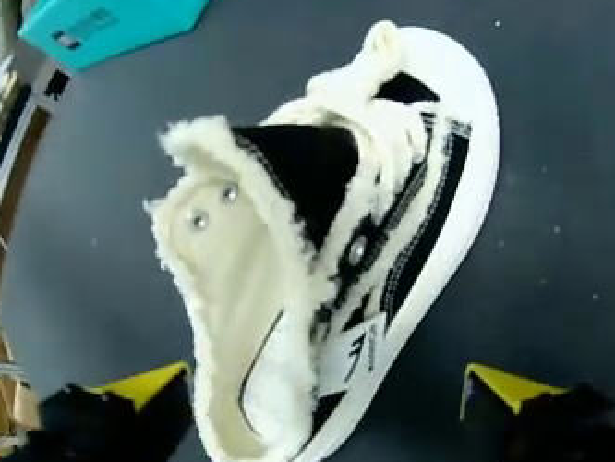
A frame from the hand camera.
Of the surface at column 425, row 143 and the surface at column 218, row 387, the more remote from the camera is the surface at column 218, row 387.
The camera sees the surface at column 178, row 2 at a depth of 36.4 cm.
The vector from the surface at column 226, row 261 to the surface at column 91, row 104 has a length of 46.8 cm.
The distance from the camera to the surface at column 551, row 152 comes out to 18.0 cm.
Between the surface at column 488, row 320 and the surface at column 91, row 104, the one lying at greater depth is the surface at column 91, row 104.
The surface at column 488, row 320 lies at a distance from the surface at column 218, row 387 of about 14.0 cm.
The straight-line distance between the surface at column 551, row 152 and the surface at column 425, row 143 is 8.6 cm.
